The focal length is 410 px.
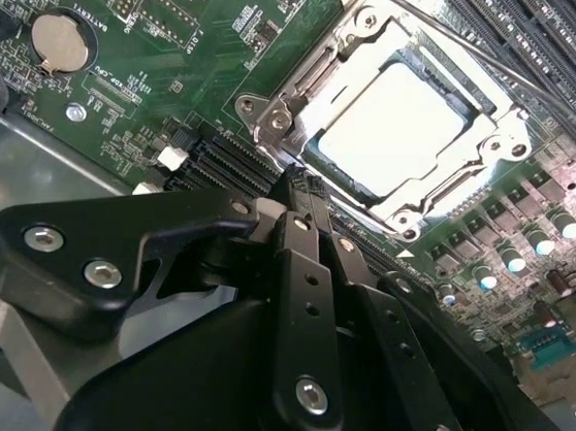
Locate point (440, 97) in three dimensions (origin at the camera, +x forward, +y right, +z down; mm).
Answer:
(146, 53, -42)

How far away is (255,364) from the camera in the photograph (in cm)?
7.2

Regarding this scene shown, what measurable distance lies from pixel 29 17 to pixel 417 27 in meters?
0.14

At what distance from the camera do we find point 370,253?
0.20m

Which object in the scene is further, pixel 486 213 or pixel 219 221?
pixel 486 213

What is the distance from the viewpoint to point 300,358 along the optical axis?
2.70 inches

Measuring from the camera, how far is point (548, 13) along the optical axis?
0.448 ft

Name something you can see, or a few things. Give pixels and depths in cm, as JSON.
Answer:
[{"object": "cpu cover", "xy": [499, 142], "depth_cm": 16.0}]

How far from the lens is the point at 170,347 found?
0.07 metres

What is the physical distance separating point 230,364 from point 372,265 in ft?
0.46

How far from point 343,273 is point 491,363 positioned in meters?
0.04

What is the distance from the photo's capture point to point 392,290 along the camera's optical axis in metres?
0.11

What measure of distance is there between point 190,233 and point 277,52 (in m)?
0.08

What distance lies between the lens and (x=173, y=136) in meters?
0.15

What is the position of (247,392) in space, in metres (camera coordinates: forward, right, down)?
(0.066, -0.007, 0.029)

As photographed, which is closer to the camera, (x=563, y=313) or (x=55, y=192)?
(x=55, y=192)

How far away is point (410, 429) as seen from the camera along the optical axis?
6.5 centimetres

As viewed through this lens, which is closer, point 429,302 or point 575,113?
point 429,302
